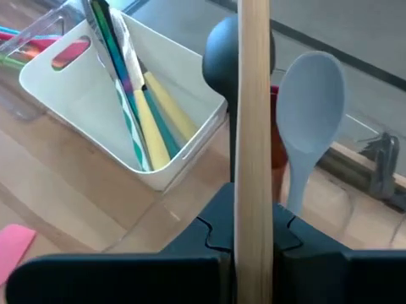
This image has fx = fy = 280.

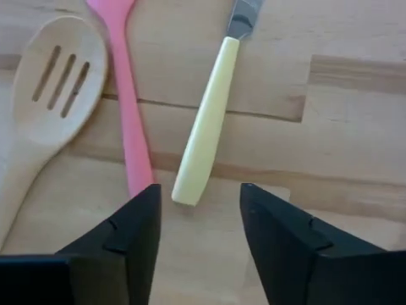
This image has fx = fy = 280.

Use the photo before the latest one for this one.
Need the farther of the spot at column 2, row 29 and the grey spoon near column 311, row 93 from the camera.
The spot at column 2, row 29
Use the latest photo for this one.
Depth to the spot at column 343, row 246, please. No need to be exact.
0.06 metres
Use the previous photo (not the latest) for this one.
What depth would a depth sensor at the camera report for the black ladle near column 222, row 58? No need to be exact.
0.26 metres
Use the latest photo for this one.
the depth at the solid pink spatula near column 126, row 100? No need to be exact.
0.18 metres
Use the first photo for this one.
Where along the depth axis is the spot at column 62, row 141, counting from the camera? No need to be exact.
0.35 metres
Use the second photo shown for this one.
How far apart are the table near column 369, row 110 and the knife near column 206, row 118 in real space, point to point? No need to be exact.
0.10 metres
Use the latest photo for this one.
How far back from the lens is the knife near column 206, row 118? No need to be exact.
0.18 metres
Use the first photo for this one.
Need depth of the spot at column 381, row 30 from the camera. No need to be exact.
1.50 metres
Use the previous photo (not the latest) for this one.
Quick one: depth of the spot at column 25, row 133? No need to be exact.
0.36 metres
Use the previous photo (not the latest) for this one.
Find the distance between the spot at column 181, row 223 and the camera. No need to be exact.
0.30 metres
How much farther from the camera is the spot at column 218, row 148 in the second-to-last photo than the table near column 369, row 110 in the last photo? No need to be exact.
0.15 metres
